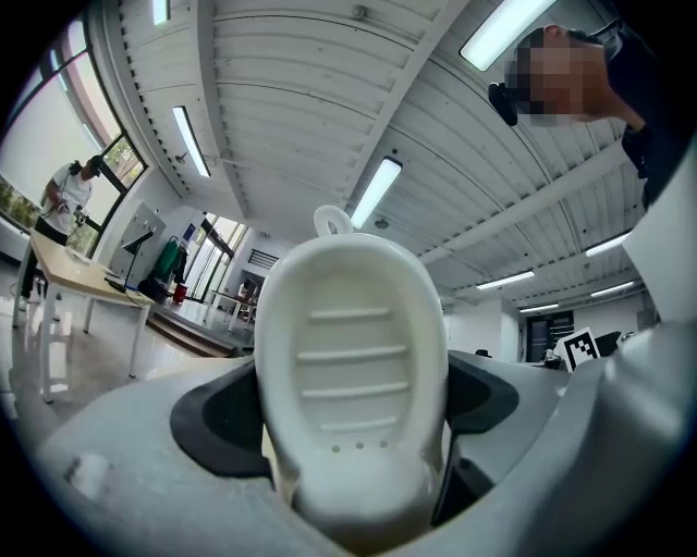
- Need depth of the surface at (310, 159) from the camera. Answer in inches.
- about 67.2 in
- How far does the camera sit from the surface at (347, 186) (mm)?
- about 1787 mm
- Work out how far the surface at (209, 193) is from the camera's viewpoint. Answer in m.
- about 2.553 m
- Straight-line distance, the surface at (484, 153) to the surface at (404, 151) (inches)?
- about 31.5 in
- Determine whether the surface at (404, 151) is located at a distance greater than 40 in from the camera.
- yes
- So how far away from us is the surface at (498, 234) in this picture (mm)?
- about 1923 mm
